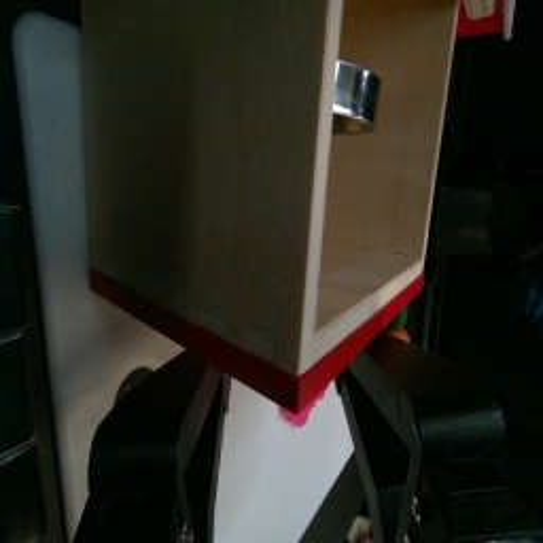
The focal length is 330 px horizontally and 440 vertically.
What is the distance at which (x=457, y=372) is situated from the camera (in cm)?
8.1

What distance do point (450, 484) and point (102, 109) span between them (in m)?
0.118

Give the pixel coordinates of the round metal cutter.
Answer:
[357,92]

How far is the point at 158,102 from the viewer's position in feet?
0.284

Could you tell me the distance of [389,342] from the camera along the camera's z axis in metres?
0.102

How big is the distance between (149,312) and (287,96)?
6.1 centimetres

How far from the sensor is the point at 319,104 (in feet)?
0.200

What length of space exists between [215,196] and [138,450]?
0.045 m

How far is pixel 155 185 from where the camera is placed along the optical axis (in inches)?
3.54

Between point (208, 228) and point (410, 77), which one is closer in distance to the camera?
point (208, 228)

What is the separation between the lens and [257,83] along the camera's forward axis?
2.68 inches

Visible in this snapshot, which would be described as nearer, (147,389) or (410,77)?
(147,389)

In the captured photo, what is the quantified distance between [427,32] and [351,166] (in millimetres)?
49

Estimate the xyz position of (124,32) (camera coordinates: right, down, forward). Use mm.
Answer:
(-41, -51, 92)

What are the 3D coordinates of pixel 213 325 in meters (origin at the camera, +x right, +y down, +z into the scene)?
(-0.014, 0.010, 0.082)

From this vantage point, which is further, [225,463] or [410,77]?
[225,463]

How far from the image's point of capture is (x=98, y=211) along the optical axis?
107 millimetres

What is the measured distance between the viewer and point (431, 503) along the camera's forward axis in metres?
0.068
